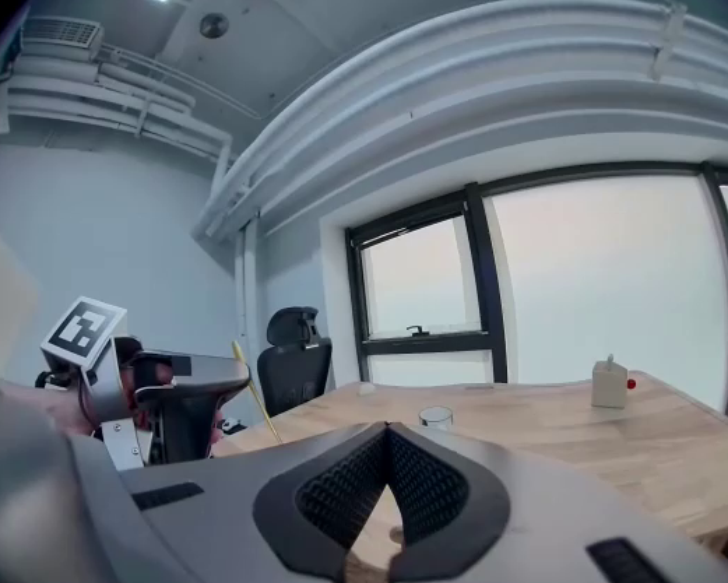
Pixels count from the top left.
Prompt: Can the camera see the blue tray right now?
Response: no

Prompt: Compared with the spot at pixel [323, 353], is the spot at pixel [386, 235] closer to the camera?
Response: no

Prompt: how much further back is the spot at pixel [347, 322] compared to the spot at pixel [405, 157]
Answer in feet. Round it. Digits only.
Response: 1

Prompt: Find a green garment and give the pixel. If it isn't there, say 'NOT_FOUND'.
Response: NOT_FOUND

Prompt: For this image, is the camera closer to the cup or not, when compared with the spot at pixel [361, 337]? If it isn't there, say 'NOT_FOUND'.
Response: yes

